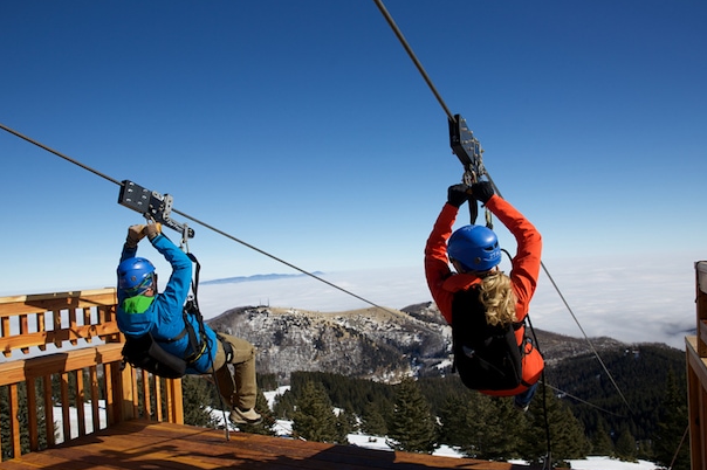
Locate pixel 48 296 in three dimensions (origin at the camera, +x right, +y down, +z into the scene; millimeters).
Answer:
(-3273, 662, 4853)

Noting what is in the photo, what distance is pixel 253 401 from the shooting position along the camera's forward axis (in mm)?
5489

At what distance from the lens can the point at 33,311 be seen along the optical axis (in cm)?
466

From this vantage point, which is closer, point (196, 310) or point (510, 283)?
point (510, 283)

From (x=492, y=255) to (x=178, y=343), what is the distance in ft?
9.79

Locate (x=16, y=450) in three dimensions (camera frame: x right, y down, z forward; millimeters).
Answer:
(-3451, 2217, 4574)

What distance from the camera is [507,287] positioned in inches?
119

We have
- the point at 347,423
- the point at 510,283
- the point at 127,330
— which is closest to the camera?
the point at 510,283

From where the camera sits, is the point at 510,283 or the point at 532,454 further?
the point at 532,454

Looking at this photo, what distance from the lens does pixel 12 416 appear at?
13.1 feet

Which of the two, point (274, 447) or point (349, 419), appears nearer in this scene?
point (274, 447)

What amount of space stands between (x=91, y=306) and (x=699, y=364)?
587 centimetres

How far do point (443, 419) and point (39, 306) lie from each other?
58760mm

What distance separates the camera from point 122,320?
4.08 meters

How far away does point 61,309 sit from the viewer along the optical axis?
4919mm

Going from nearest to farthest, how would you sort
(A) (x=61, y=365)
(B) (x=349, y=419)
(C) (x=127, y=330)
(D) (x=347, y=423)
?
1. (C) (x=127, y=330)
2. (A) (x=61, y=365)
3. (D) (x=347, y=423)
4. (B) (x=349, y=419)

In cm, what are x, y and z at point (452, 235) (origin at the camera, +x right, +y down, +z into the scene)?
(68, 1, 328)

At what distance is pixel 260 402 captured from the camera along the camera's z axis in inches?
1700

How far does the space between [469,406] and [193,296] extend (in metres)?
56.7

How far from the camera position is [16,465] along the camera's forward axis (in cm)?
424

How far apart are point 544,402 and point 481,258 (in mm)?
1121

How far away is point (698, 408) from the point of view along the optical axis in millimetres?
3713

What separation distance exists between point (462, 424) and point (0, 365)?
181ft
